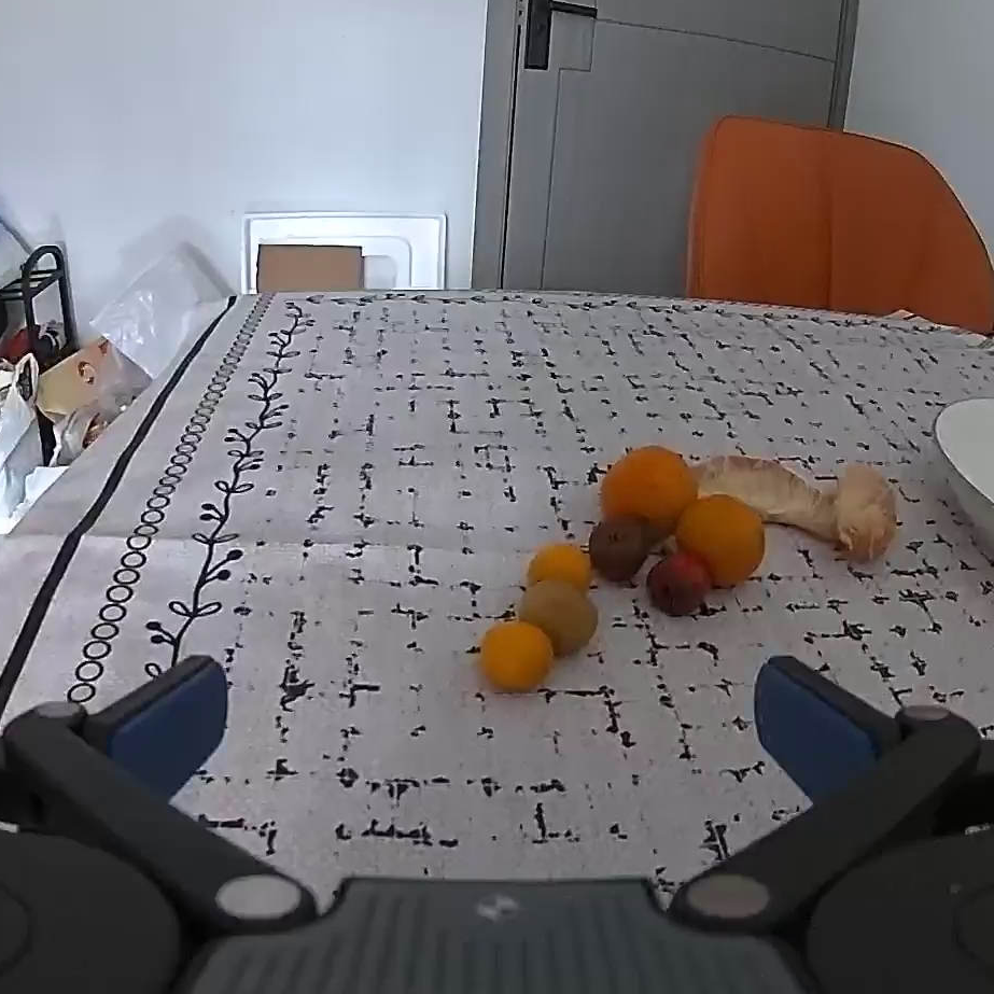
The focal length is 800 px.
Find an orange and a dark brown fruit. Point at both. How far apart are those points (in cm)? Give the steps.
Orange: at (721, 528), depth ≈ 31.2 cm
Dark brown fruit: at (619, 543), depth ≈ 32.0 cm
Difference in the image plane ≈ 4.1 cm
Depth difference = 32.0 - 31.2 = 0.8 cm
Distance = sqrt(difference in the image plane^2 + depth difference^2) = sqrt(4.1^2 + 0.8^2) = 4.2 cm
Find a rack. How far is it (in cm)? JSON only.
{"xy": [45, 266], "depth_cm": 165.4}
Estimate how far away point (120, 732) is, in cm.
9.3
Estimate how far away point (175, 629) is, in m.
0.280
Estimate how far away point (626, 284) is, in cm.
189.0
